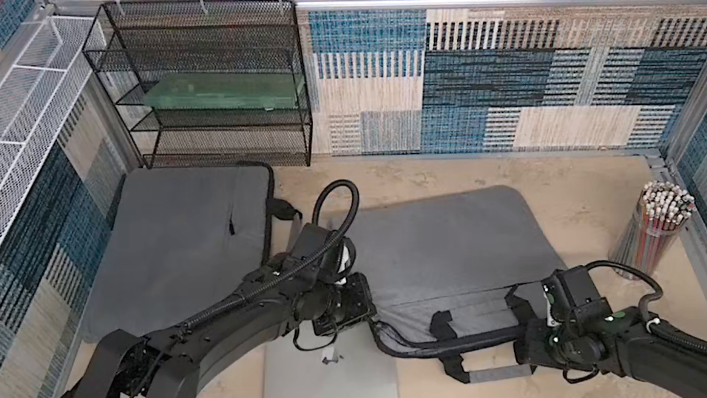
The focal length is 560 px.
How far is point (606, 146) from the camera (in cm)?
127.4
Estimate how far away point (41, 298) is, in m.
0.926
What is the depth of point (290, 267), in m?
0.735
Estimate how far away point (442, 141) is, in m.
1.249
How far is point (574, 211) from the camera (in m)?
1.136
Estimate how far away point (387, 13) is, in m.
1.009
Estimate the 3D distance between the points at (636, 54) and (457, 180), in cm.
42.3
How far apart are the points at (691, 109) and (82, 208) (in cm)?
122.9
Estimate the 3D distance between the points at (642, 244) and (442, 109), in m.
0.474
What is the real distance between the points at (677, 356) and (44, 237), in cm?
95.2
